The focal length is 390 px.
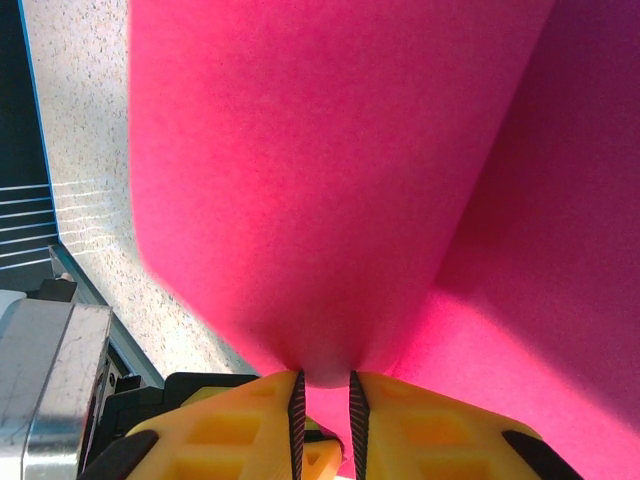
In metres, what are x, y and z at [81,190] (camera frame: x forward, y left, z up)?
(0.375, 0.232, 0.052)

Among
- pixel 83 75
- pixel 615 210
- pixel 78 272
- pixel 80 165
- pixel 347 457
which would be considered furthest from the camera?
pixel 78 272

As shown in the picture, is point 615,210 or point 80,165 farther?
point 80,165

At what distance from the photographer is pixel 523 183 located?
9.2 centimetres

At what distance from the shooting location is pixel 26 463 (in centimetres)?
8.2

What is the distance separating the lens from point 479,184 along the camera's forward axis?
99mm

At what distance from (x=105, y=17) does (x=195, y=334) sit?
0.693 ft

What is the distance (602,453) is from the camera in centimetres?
9.2

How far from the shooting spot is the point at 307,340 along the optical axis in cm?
9.9

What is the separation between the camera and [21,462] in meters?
0.082

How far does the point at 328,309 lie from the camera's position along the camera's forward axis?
0.095 metres

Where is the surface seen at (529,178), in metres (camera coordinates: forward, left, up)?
(0.091, -0.049, 0.015)

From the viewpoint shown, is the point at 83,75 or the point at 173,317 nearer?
the point at 173,317

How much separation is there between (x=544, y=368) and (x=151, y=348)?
0.987 ft

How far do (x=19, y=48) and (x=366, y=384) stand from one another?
1.813 ft

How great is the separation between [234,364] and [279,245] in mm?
146

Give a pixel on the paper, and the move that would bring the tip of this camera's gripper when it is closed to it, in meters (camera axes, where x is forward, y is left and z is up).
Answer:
[330, 180], offset (-0.007, -0.001, 0.048)

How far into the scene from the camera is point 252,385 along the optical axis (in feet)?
0.259
